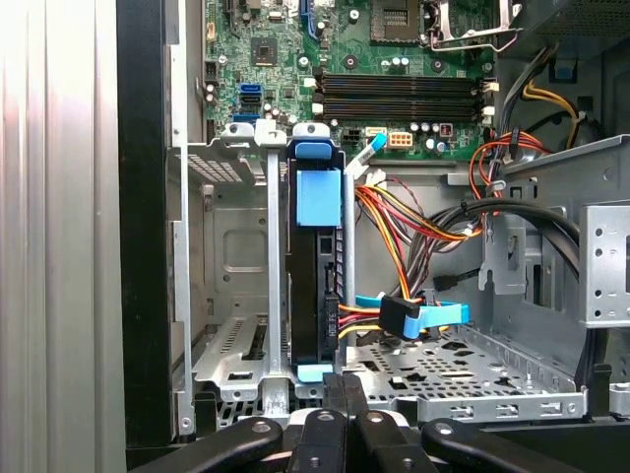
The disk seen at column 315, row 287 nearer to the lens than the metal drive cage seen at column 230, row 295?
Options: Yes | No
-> Yes
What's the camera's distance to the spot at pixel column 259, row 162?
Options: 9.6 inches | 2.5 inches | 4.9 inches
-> 9.6 inches
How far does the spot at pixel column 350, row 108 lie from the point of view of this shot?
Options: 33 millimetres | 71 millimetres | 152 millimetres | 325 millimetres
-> 325 millimetres
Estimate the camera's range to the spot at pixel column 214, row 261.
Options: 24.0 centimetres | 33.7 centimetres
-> 33.7 centimetres
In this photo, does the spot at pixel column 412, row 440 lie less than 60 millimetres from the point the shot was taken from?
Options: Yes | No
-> No
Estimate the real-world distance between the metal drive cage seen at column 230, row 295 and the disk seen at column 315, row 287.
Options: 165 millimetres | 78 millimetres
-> 165 millimetres
